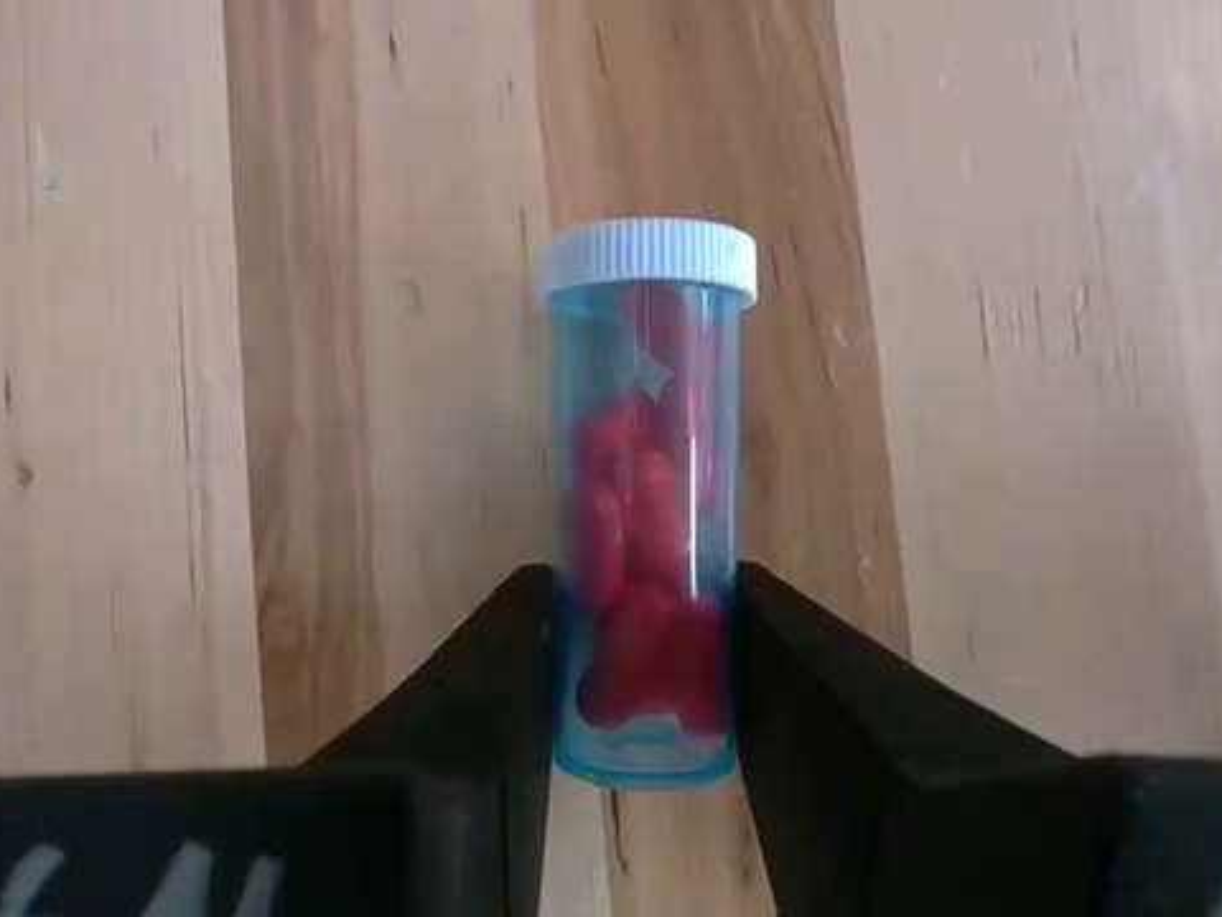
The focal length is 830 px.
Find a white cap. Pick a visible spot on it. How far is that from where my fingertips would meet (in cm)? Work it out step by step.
Where the fingertips would meet: pixel (648, 597), depth ≈ 10.9 cm
White cap: pixel (681, 250), depth ≈ 9.2 cm
Ahead = object depth − fingertip depth = 9.2 − 10.9 = -1.7 cm
Right of the fingertips ≈ 0.2 cm
Down from the fingertips ≈ -4.1 cm
Total distance = √(ahead² + right² + down²) = √((-1.7)² + 0.2² + (-4.1)²) = 4.4 cm
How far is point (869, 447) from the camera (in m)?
0.108
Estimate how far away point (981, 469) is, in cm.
10.8
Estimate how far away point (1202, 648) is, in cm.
10.7
